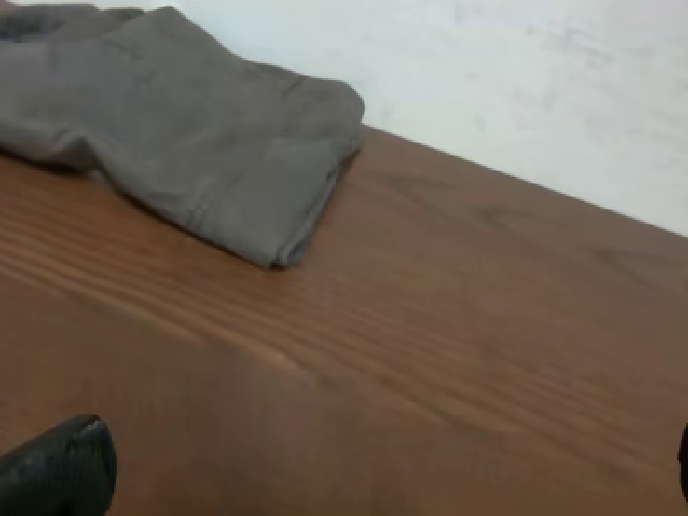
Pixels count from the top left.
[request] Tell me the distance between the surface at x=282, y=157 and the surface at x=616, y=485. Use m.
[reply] 0.287
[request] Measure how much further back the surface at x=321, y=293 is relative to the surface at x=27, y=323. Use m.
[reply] 0.074
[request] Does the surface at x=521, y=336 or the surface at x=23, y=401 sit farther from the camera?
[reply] surface at x=521, y=336
